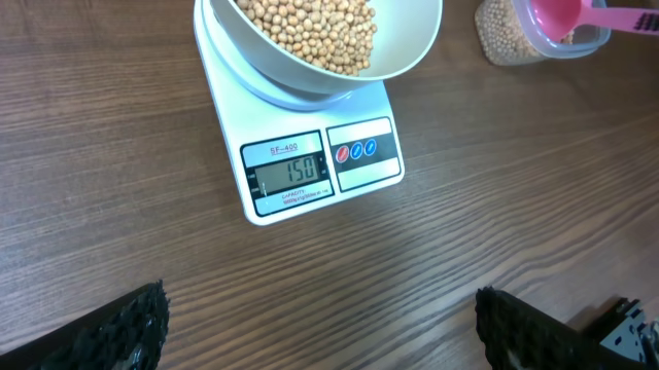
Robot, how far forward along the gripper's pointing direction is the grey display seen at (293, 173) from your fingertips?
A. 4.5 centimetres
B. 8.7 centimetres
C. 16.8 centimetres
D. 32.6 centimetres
C.

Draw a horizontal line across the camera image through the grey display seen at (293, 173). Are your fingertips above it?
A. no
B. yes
A.

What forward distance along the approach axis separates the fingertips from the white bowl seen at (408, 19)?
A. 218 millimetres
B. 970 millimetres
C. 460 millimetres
A.

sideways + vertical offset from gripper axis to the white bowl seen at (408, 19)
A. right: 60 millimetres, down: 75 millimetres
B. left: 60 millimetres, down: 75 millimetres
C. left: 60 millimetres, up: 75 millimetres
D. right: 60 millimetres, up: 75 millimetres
D.

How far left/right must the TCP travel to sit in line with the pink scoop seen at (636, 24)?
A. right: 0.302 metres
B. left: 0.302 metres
A.

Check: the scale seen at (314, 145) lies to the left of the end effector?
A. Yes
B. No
A.

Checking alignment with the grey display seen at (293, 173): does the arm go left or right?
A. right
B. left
B.

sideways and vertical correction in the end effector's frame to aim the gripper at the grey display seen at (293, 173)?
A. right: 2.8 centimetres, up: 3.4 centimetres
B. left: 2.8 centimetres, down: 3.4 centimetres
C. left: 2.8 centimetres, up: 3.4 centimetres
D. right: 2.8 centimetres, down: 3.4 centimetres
B.

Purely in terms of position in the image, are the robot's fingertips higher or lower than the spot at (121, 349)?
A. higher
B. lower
A.

